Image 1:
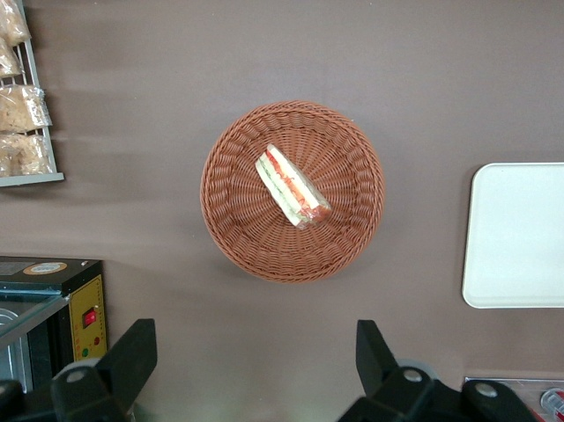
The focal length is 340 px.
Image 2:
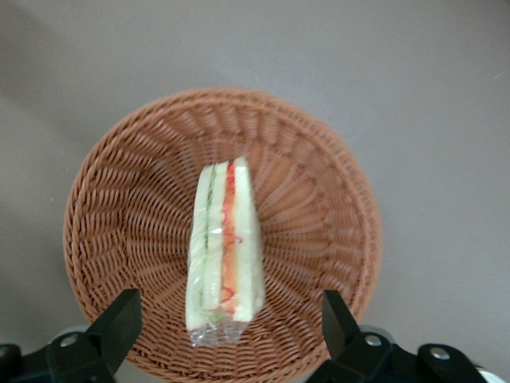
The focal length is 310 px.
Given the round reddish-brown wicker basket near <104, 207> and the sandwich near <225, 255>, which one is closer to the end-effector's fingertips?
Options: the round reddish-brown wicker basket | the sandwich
the sandwich

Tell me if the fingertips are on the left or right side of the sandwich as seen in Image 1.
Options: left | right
left

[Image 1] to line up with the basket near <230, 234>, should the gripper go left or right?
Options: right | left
left

